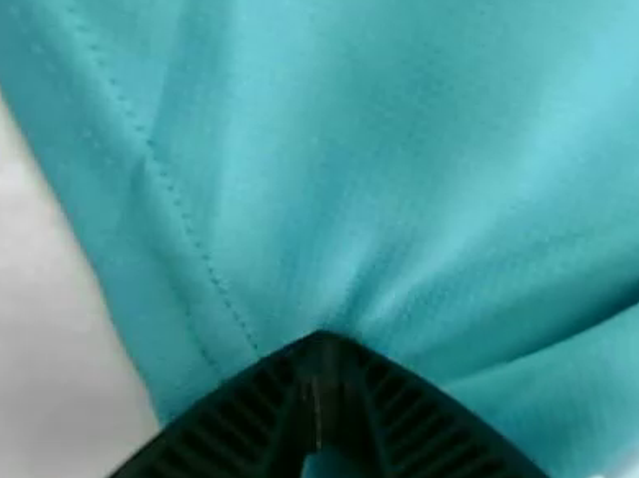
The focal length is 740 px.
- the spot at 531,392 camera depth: 4.6 in.
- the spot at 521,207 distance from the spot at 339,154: 1.1 in.
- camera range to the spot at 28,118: 4.4 in.
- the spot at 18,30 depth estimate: 4.3 in.
